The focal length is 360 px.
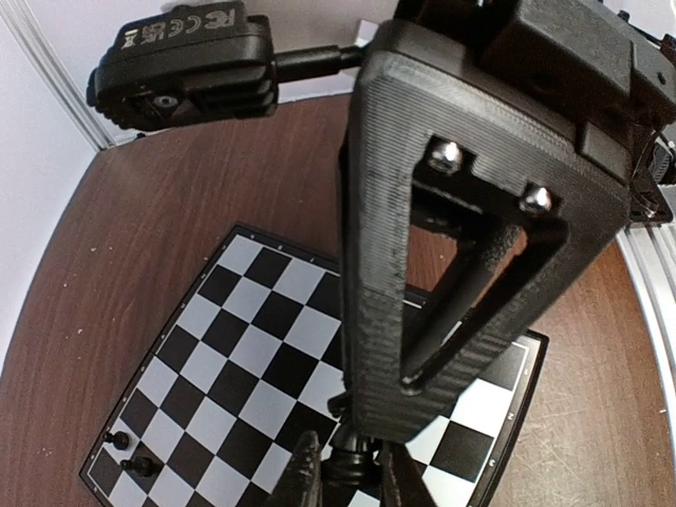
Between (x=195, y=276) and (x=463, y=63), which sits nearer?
(x=463, y=63)

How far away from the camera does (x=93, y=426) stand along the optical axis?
246 mm

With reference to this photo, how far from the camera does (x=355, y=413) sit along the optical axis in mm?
76

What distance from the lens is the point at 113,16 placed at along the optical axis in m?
0.355

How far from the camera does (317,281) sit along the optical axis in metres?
0.269

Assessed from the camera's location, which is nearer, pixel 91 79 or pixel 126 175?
pixel 91 79

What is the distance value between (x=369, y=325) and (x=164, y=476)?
23.9cm

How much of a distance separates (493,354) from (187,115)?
10.8cm

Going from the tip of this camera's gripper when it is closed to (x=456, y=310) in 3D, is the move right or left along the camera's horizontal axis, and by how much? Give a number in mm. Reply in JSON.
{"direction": "right", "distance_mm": 32}

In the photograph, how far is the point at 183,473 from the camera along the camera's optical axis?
0.667 feet

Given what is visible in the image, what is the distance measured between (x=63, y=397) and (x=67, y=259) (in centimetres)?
19.5

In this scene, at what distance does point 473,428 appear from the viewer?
19.5cm

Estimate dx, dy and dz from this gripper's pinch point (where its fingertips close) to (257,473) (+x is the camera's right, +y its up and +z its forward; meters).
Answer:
(-0.060, -0.084, 0.107)

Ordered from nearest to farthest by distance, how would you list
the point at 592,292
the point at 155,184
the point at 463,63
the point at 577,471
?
the point at 463,63, the point at 577,471, the point at 592,292, the point at 155,184

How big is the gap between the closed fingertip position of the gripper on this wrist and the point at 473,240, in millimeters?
73

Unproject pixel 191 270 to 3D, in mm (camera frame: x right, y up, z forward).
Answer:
(-149, -7, 318)

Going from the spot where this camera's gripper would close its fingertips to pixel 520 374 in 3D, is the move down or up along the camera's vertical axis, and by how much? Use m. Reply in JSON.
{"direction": "down", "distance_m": 0.020}

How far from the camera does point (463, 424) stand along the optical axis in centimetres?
19.8

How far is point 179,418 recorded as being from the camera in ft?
0.743

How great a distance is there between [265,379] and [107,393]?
17.3cm

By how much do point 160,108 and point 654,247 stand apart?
1.231 ft

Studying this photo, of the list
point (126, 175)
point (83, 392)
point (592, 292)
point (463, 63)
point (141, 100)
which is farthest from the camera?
point (126, 175)

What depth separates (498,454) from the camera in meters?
0.183

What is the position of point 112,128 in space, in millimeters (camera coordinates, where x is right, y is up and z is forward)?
(-433, 248, 524)

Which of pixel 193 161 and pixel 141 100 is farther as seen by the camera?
pixel 193 161

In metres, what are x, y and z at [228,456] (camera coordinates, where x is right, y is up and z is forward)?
(-0.081, -0.131, 0.208)

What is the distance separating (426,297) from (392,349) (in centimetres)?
18.1
